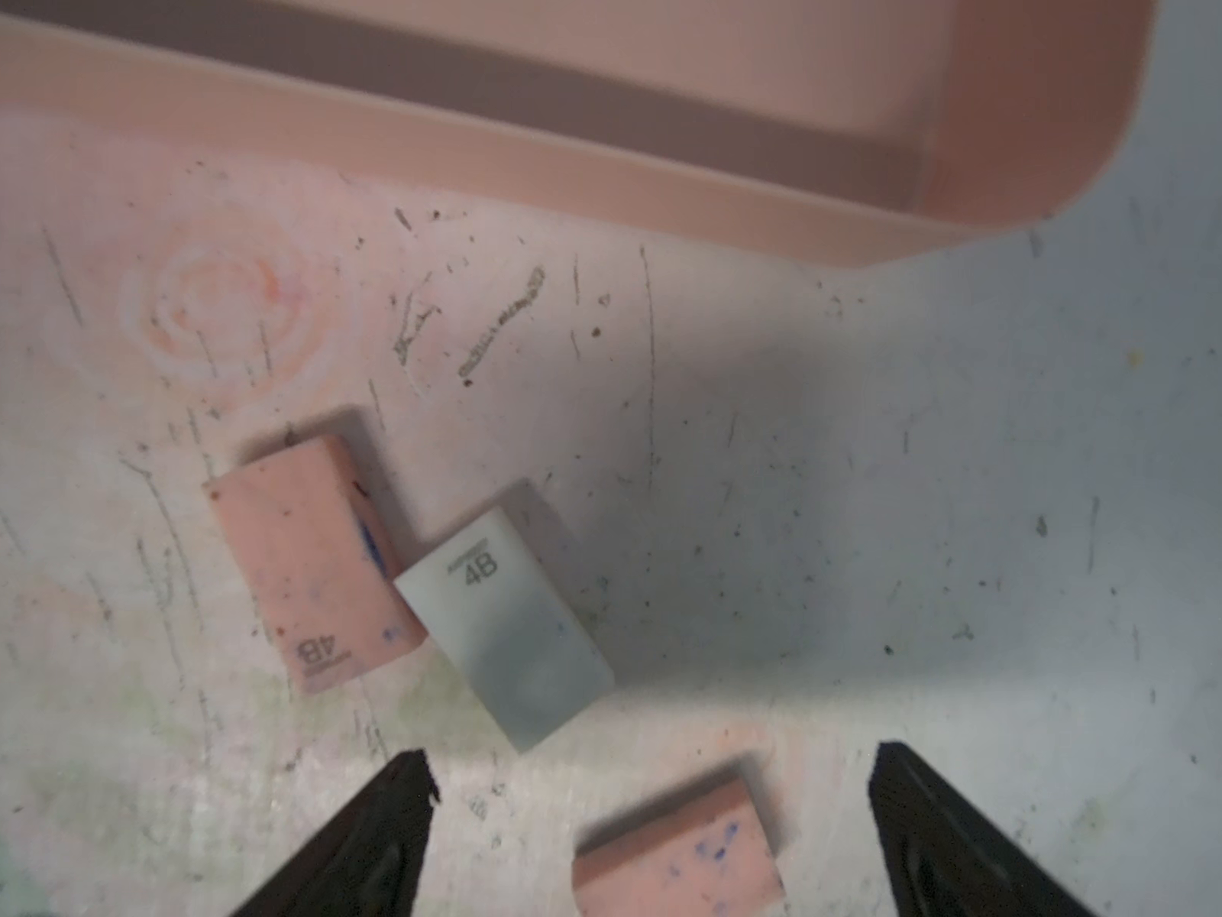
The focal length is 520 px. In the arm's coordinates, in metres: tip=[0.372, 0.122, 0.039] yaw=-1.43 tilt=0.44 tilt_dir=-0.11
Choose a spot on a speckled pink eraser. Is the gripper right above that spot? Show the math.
Speckled pink eraser: pixel (679, 869)
Spot straight below the gripper: (626, 697)
Offset right in the image ≈ 0.012 m
Offset up in the image ≈ -0.035 m
Image right, in the arm's axes = (cos(yaw), sin(yaw)) = (cos(-1.43), sin(-1.43)) = (0.140, -0.990)
Image up, in the arm's axes = (-sin(yaw), cos(yaw)) = (0.990, 0.140)
Move = offset right × image right + offset up × image up = 0.012 × (0.140, -0.990) + (-0.035) × (0.990, 0.140) = (-0.033, -0.017) m
Goal = tip + move = (0.372, 0.122) + (-0.033, -0.017) = (0.339, 0.105) m
Distance to move = √((-0.033)² + (-0.017)²) = 0.037 m
Lined up (within 0.02 m)? 0.037 ≥ 0.02, so no
